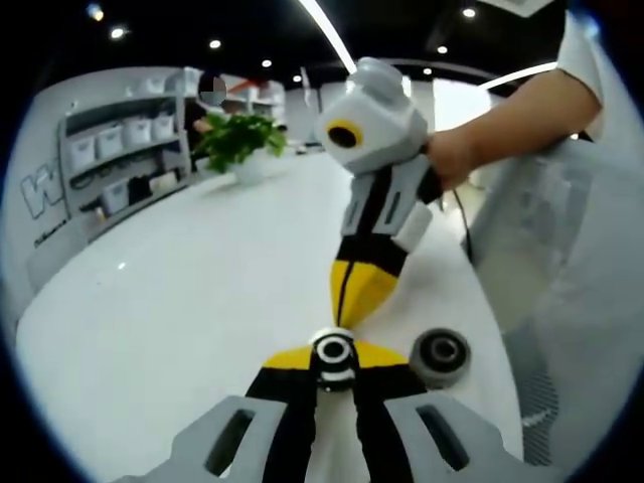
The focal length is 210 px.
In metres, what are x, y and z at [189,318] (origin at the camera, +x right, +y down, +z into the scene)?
(-0.137, 0.070, 0.169)

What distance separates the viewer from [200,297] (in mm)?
196

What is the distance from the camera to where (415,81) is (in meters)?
3.568

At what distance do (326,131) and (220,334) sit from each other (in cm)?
18.3

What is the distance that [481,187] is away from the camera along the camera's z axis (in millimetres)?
3207

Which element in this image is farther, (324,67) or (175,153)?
(324,67)

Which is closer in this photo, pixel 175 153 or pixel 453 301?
pixel 453 301

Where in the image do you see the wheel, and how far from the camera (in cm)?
(334, 351), 11.7 cm

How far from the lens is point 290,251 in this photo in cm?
26.9

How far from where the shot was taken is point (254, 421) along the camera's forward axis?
0.157 ft

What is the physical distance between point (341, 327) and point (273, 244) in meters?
0.184

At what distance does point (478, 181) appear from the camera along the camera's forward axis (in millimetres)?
3258

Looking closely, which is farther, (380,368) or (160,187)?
(160,187)

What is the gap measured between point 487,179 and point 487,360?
4.230 meters

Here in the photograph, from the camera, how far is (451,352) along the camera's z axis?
0.106m

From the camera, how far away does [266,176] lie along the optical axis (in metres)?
0.828

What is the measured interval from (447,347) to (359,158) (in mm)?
149

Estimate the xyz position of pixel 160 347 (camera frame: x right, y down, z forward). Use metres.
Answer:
(-0.153, 0.091, 0.132)
